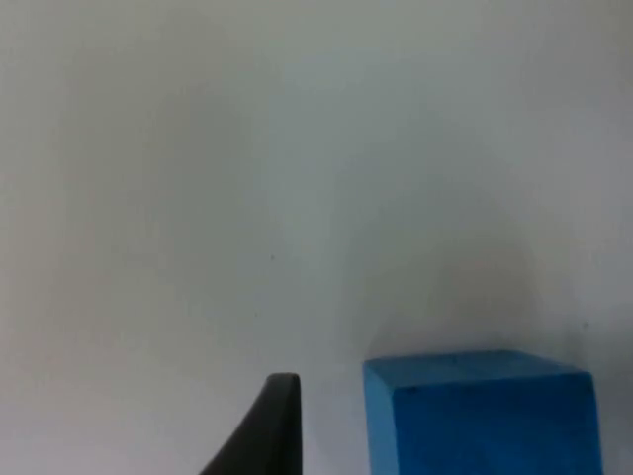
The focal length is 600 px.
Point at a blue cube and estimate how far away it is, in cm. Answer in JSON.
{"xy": [482, 415], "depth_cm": 14.4}
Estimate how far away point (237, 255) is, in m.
0.192
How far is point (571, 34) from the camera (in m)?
0.206
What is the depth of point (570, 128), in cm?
20.3
